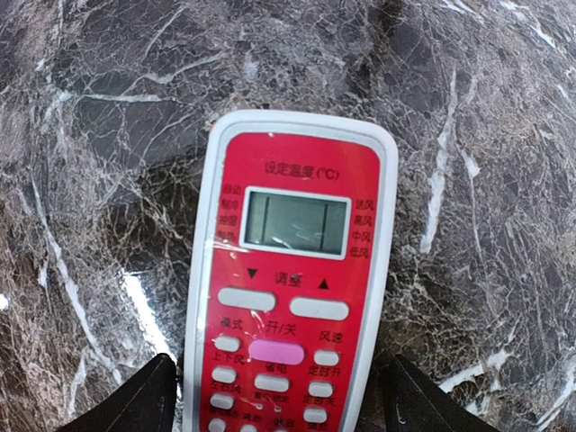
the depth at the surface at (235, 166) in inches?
3.2
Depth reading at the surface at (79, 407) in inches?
3.9
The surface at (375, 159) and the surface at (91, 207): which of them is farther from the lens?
surface at (91, 207)
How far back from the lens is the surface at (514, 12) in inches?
4.8
